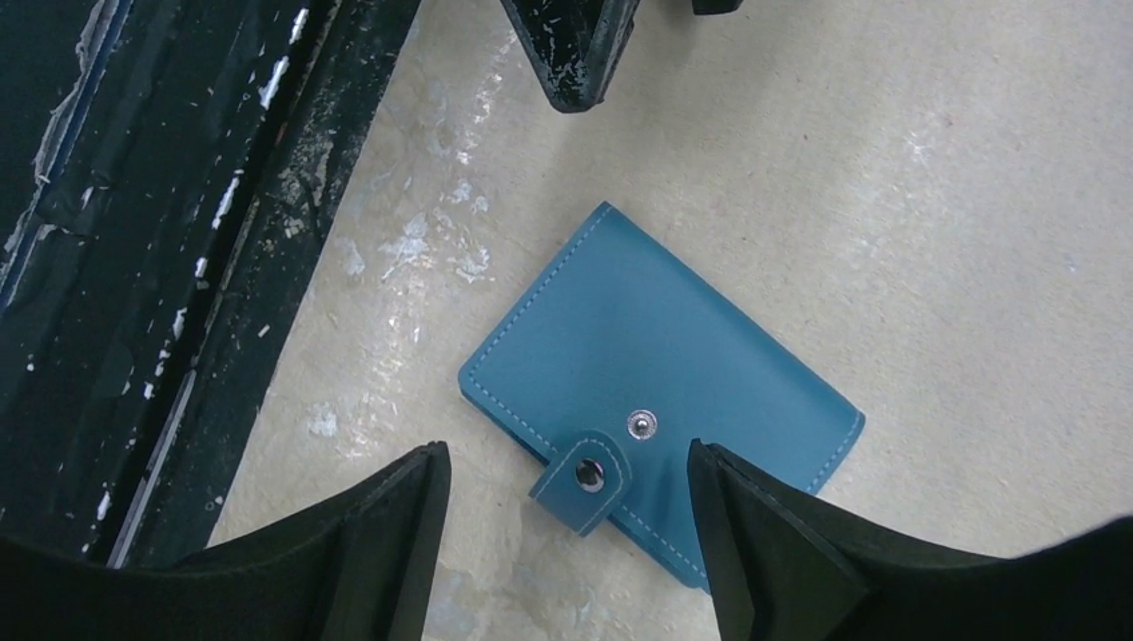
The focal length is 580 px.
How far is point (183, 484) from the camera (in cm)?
22.1
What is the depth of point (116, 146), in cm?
20.3
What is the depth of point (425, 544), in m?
0.120
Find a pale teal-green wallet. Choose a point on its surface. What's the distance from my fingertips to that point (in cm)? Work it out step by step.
Where the fingertips would meet: at (567, 470), depth ≈ 14.6 cm
Pale teal-green wallet: at (623, 367), depth ≈ 17.4 cm
Ahead = object depth − fingertip depth = 17.4 − 14.6 = 2.8 cm
Right of the fingertips ≈ 1.6 cm
Down from the fingertips ≈ -2.4 cm
Total distance = √(ahead² + right² + down²) = √(2.8² + 1.6² + (-2.4)²) = 4.0 cm
